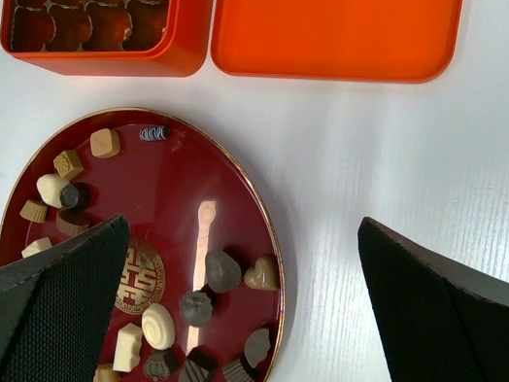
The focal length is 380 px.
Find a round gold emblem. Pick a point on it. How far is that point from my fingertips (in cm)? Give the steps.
Where the fingertips would meet: at (242, 225), depth ≈ 14.9 cm
Round gold emblem: at (143, 281), depth ≈ 34.3 cm
Ahead = object depth − fingertip depth = 34.3 − 14.9 = 19.4 cm
Right of the fingertips ≈ -9.3 cm
Down from the fingertips ≈ 7.4 cm
Straight-line distance = √(ahead² + right² + down²) = √(19.4² + (-9.3)² + 7.4²) = 22.8 cm
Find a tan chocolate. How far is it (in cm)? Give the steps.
Position in the image: (32, 211)
Edges: (22, 208), (46, 214)
Apparent size = √((46 − 22)² + (214 − 208)²) = 25 px
Actual size ≈ 2.4 cm
Distance from the camera = focal length × actual size / apparent size = 380 × 2.4 / 25 = 36.5 cm
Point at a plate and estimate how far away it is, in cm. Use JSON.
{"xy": [186, 196], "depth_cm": 33.1}
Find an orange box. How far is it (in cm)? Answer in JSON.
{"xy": [180, 53], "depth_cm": 30.2}
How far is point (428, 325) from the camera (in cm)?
9.2
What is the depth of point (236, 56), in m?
0.320
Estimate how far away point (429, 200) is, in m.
0.266
